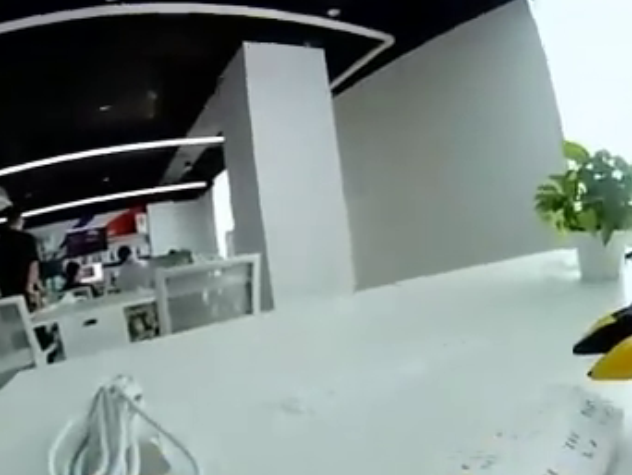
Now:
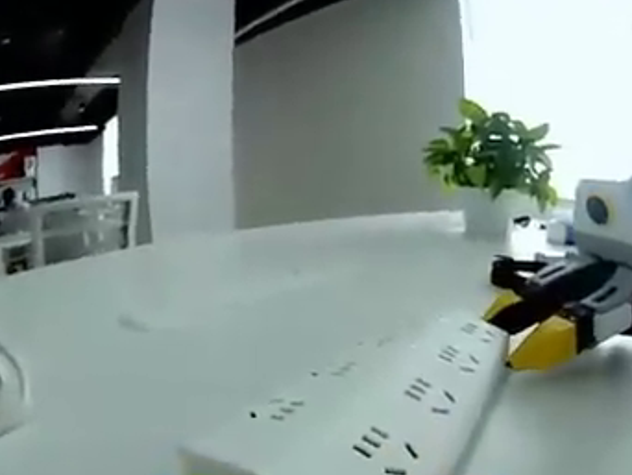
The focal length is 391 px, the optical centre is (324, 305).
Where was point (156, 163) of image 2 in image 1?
[270, 218]
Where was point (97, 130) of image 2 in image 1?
[205, 186]
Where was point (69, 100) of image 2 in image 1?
[174, 160]
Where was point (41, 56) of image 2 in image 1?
[140, 119]
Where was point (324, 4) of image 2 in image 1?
[410, 48]
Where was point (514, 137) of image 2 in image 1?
[617, 174]
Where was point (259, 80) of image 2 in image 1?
[360, 130]
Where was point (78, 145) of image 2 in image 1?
[188, 201]
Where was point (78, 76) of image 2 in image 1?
[180, 137]
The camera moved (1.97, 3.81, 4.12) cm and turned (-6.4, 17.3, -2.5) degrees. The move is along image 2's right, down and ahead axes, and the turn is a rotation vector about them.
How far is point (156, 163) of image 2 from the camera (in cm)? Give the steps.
Same point in image 1: (270, 218)
Lens distortion: too large to triangulate
Depth by eye ≈ 266.8 cm
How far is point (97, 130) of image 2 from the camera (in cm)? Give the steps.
Same point in image 1: (205, 186)
Lens distortion: too large to triangulate
Depth by eye ≈ 471.8 cm
